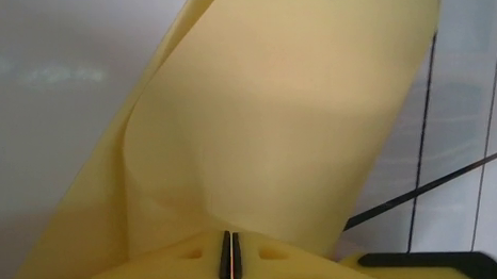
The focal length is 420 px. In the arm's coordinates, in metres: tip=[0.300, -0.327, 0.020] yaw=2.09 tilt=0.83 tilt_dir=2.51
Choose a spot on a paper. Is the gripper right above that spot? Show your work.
Paper: at (253, 126)
Going straight down, the gripper lands at: (204, 236)
Gap right in the image ≈ 0.016 m
Gap up in the image ≈ 0.024 m
Image right, in the arm's axes = (cos(yaw), sin(yaw)) = (cos(2.09), sin(2.09)) = (-0.496, 0.868)
Image up, in the arm's axes = (-sin(yaw), cos(yaw)) = (-0.868, -0.496)
Move = gap right · image right + gap up · image up = 0.016 · (-0.496, 0.868) + 0.024 · (-0.868, -0.496) = (-0.029, 0.002) m
New position = tip + move = (0.300, -0.327) + (-0.029, 0.002) = (0.271, -0.325) m
Length of the move = √((-0.029)² + 0.002²) = 0.029 m
Lined up (within 0.02 m)? 0.029 ≥ 0.02, so no
